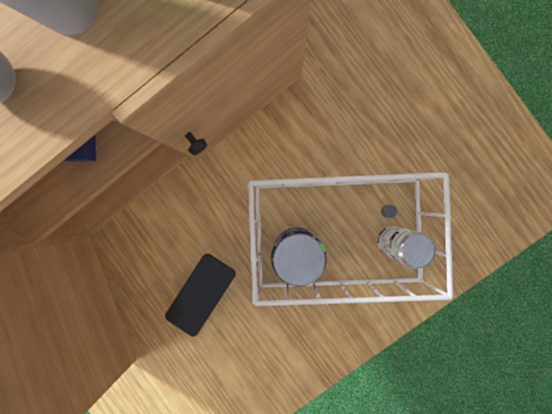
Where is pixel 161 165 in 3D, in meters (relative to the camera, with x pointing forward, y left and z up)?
(0.665, 0.200, 0.073)

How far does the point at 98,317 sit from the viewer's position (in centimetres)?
62.1

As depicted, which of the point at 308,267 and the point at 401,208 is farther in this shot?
the point at 401,208

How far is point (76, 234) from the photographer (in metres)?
0.63

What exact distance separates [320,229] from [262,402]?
0.33 m

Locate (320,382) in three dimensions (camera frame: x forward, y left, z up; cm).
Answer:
(67.9, -7.9, -31.3)

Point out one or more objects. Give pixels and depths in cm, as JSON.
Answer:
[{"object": "jar", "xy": [298, 257], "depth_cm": 57.1}, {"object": "can", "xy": [407, 247], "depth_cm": 53.8}, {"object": "phone", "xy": [200, 294], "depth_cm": 67.5}]

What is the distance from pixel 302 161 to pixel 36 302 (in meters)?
0.45

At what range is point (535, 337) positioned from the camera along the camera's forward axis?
1475mm

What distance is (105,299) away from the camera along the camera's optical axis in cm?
66.0

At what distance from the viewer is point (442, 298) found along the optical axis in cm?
54.2

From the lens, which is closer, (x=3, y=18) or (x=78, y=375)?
(x=3, y=18)

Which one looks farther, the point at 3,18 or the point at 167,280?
the point at 167,280

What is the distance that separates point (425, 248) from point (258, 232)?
277 mm

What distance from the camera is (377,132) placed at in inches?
26.40

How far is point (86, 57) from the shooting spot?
36.3 centimetres

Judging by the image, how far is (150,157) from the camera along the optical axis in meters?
0.67

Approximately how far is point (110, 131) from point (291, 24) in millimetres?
276
